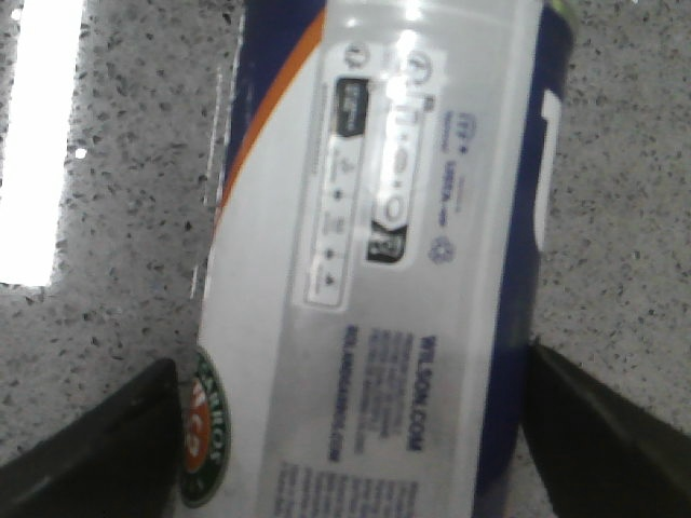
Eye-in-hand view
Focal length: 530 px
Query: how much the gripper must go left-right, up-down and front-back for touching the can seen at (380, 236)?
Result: Move the gripper 0.003 meters to the right, 0.043 meters up and 0.019 meters back.
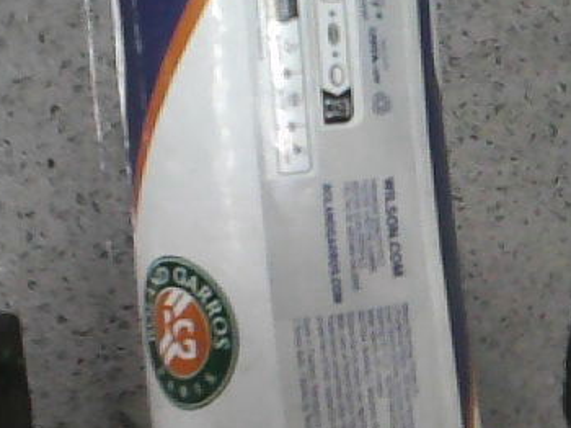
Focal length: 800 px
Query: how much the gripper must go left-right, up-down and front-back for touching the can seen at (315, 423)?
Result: Move the gripper 0.003 meters to the right, 0.030 meters down and 0.023 meters forward.
